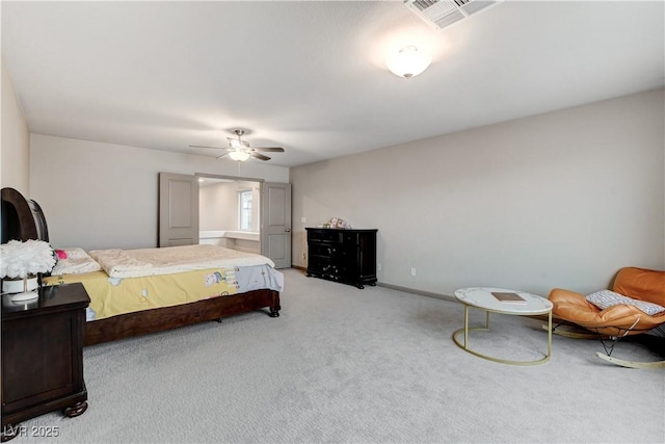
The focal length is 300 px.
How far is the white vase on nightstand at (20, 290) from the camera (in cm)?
182.0
